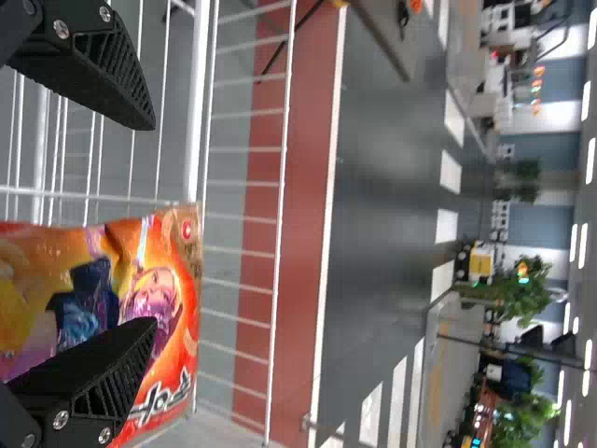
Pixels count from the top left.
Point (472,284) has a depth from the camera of 5.93 m.
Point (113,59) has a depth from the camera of 0.11 m.
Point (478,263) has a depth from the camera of 5.91 m.
